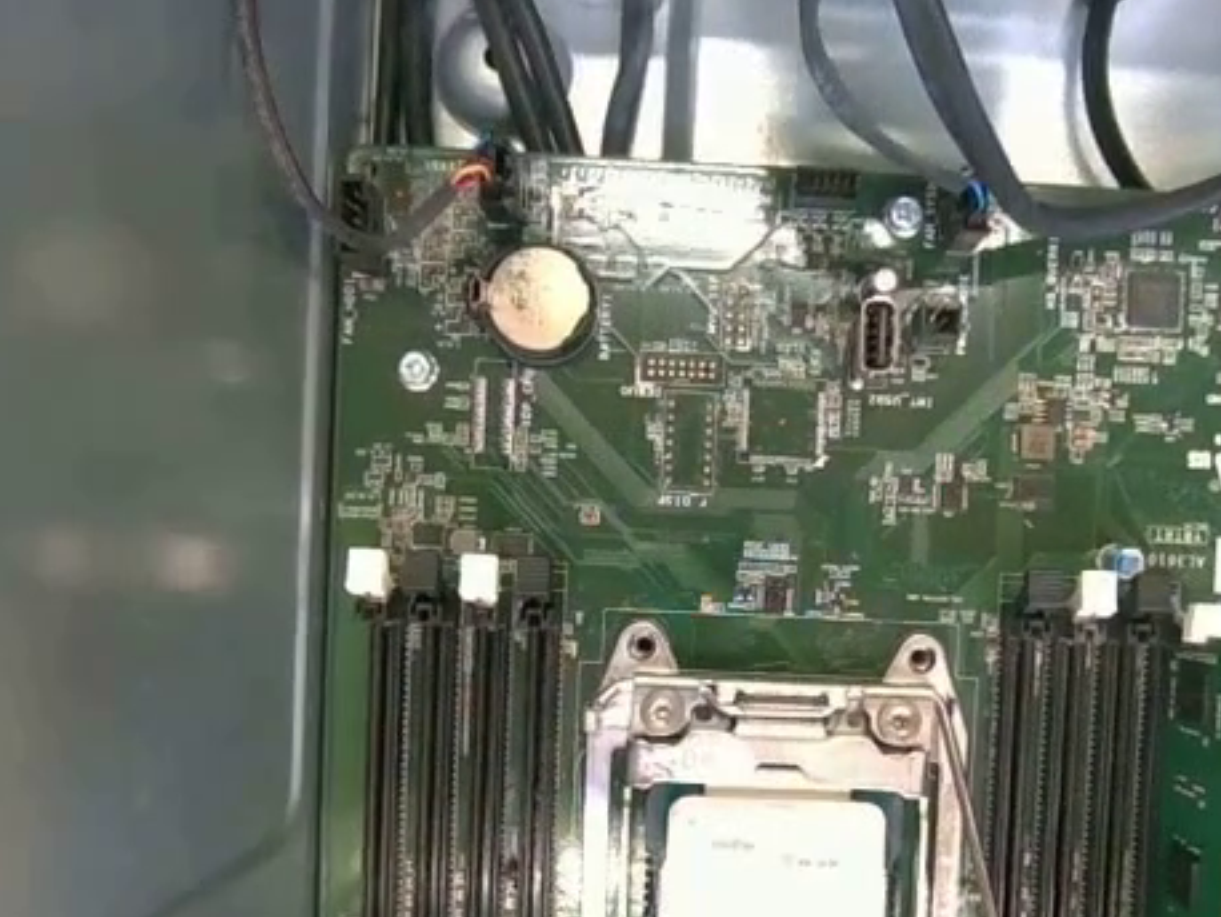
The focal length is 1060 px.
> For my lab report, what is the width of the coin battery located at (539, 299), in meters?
0.021 meters
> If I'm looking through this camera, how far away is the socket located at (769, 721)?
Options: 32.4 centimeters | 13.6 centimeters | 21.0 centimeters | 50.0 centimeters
21.0 centimeters
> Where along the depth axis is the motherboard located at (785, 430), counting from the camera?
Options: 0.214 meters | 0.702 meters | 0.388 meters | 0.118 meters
0.214 meters
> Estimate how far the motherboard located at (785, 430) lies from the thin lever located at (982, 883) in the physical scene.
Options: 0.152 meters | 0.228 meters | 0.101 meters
0.101 meters
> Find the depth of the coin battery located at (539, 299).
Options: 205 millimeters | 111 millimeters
205 millimeters
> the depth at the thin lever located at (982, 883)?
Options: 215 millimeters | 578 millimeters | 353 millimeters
215 millimeters
